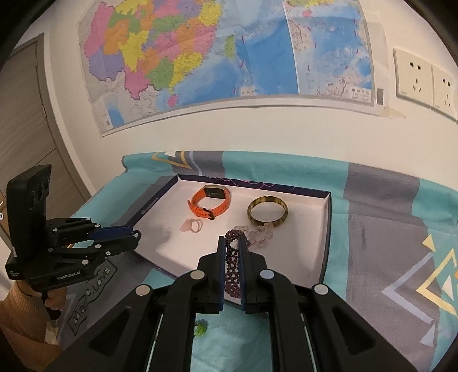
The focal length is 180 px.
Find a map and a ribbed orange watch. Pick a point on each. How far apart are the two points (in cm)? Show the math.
Map: at (153, 57), depth ~ 28.6 cm
Ribbed orange watch: at (215, 191), depth ~ 30.7 cm
Gap in the image plane ~ 35.8 cm
Depth gap = 30.7 - 28.6 = 2.1 cm
Straight-line distance = sqrt(gap in the image plane**2 + depth gap**2) = sqrt(35.8**2 + 2.1**2) = 35.9 cm
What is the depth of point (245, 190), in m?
0.30
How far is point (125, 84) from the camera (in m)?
0.37
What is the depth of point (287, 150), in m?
0.31
